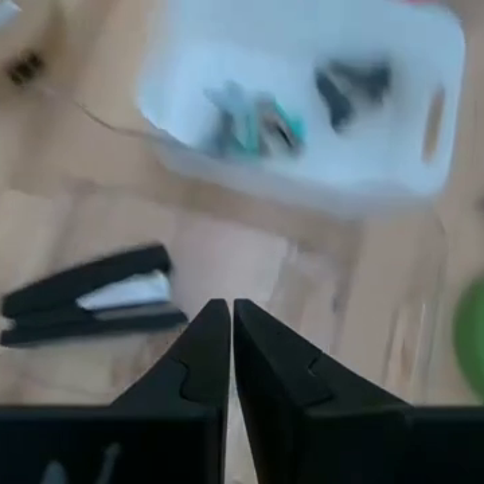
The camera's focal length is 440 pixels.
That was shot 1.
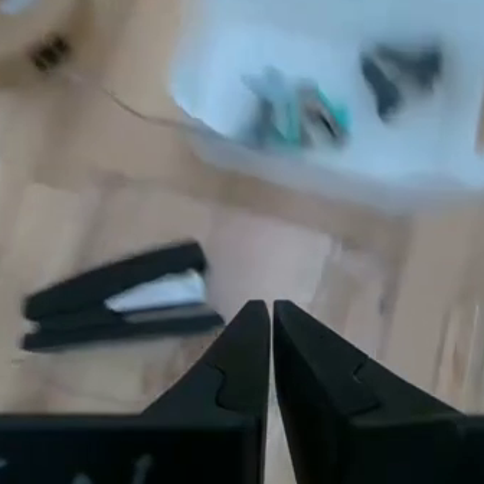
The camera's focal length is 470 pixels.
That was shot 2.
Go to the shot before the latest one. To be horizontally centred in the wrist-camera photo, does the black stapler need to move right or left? Right
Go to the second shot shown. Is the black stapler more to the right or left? Left
